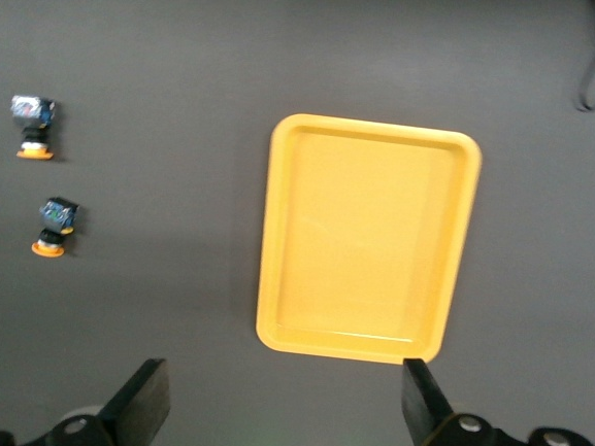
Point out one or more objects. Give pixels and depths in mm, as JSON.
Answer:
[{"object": "yellow tray", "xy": [368, 241], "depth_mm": 559}]

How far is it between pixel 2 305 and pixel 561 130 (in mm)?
842

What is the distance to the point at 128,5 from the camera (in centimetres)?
50.8

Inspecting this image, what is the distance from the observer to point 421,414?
12.1 centimetres

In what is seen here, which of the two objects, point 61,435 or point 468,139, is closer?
point 61,435

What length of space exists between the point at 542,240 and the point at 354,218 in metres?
0.266

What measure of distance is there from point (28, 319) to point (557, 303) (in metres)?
0.798

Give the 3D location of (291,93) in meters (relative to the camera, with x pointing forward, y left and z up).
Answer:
(0.521, 0.008, 0.168)

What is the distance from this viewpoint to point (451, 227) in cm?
53.1

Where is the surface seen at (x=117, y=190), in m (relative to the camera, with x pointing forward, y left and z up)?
(0.563, 0.253, 0.046)

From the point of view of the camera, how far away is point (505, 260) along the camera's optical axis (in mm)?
557

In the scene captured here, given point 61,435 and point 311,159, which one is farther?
point 311,159

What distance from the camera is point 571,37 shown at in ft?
1.604

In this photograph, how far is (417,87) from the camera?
51.1 centimetres

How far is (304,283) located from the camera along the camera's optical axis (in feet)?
1.897

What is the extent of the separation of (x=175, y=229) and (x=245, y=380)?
26.2cm

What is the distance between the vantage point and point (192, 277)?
1.923 feet

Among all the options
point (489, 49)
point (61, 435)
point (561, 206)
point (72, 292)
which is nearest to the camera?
point (61, 435)
